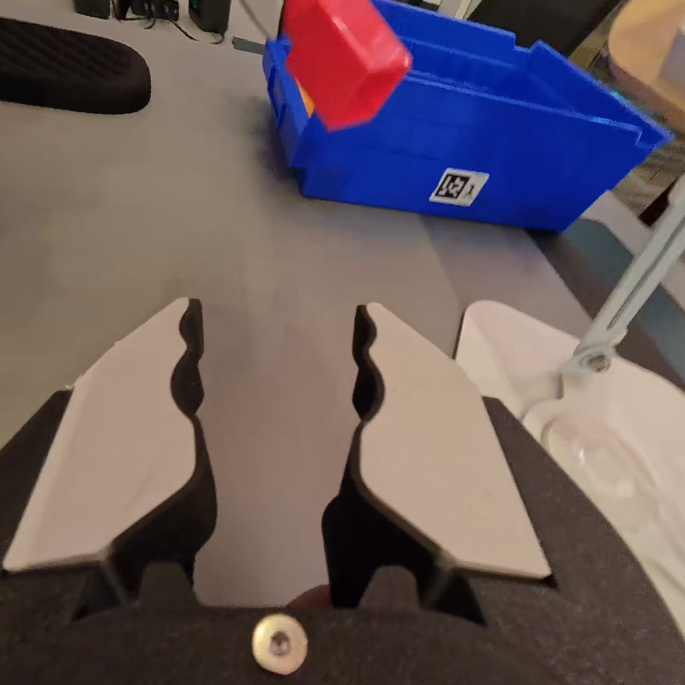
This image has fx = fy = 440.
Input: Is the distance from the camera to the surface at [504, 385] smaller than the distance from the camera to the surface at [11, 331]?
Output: nope
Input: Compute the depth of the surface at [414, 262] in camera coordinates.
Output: approx. 349 millimeters
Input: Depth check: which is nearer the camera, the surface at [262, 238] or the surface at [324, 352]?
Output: the surface at [324, 352]
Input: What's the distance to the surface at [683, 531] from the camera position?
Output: approx. 254 millimeters
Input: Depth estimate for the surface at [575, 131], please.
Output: approx. 357 millimeters
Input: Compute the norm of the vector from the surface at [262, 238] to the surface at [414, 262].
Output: approx. 119 millimeters
